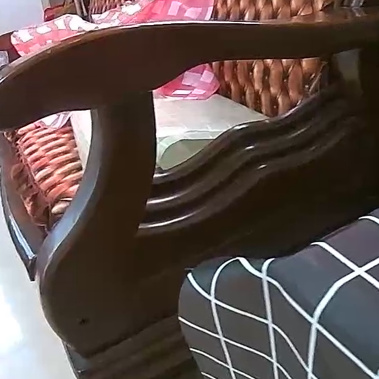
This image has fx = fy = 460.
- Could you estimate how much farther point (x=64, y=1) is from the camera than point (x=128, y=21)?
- By about 104.8 centimetres.
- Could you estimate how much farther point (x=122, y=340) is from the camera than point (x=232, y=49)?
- By about 8.5 centimetres.
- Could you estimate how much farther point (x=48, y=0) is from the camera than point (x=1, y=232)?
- By about 97.1 centimetres.
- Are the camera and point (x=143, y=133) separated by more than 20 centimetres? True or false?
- True.
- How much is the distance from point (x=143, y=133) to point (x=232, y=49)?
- Looks like 13.2 centimetres.
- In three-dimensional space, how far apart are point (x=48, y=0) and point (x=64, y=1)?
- ~37.0 centimetres
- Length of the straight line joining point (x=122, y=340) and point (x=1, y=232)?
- Approximately 96.9 centimetres.
